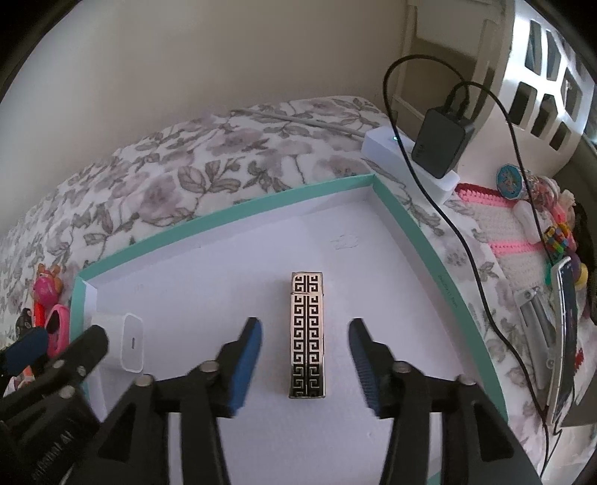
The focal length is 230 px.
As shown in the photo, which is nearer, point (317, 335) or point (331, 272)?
point (317, 335)

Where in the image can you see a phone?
(565, 328)

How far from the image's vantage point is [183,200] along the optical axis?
0.21m

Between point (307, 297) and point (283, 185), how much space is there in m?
0.12

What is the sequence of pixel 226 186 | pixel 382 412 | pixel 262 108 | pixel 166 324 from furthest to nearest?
pixel 262 108 → pixel 226 186 → pixel 166 324 → pixel 382 412

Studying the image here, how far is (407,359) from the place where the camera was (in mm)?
134

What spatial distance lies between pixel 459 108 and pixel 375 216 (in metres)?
0.13

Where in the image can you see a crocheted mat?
(500, 224)

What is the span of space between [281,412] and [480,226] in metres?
0.28

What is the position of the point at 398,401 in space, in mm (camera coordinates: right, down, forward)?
(32, 46, 61)

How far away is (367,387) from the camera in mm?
79

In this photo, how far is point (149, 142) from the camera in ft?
0.92

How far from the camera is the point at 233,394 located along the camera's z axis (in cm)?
6.6

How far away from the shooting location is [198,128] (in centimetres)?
28.6

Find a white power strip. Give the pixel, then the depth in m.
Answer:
(387, 153), 0.213 m

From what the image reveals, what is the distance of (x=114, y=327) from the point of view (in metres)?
0.11

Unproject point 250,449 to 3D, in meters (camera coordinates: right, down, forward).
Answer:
(-0.032, 0.116, 0.105)

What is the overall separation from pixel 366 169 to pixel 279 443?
10.14 inches

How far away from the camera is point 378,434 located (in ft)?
0.36

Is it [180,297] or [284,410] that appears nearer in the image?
[284,410]

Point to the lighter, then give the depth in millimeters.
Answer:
(306,335), 128 millimeters

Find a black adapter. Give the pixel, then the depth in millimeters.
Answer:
[441,143], 157 millimeters
